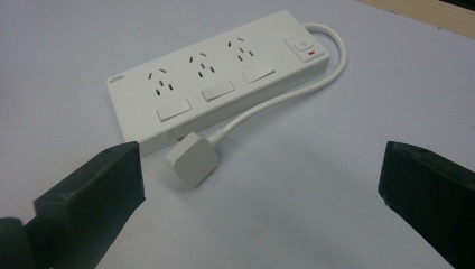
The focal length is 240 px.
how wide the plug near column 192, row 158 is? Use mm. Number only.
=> 37
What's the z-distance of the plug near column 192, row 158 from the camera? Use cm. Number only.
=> 19.3
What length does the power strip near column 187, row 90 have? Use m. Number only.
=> 0.209
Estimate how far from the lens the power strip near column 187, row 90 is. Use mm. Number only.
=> 231
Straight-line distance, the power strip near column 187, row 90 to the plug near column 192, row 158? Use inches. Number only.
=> 2.9
